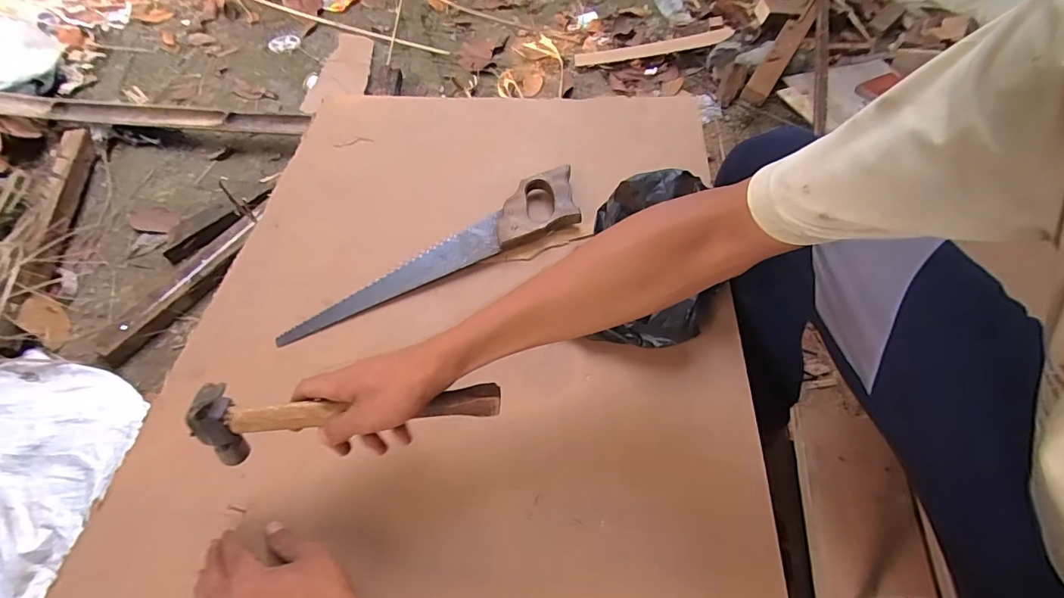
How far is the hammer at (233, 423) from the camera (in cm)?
39.2
